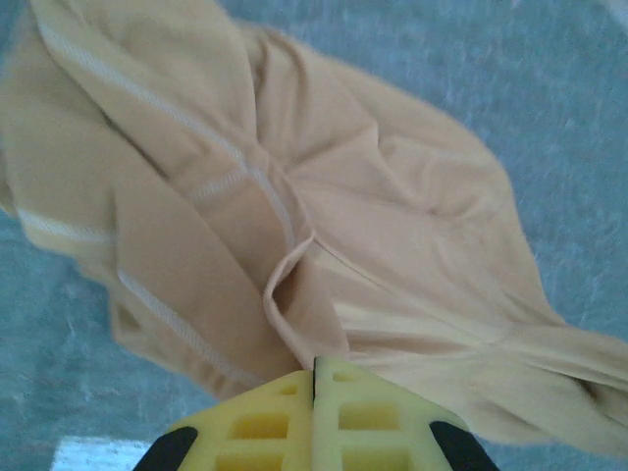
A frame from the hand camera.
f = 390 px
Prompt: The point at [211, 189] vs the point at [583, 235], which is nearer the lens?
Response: point at [211, 189]

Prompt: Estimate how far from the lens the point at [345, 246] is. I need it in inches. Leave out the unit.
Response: 10.0

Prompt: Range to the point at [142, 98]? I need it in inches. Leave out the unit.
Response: 7.6

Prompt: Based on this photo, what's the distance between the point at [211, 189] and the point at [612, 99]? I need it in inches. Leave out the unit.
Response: 19.3

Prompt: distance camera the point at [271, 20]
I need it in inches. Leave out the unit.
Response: 10.1

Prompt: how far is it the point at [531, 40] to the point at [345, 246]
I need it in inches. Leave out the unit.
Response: 12.0

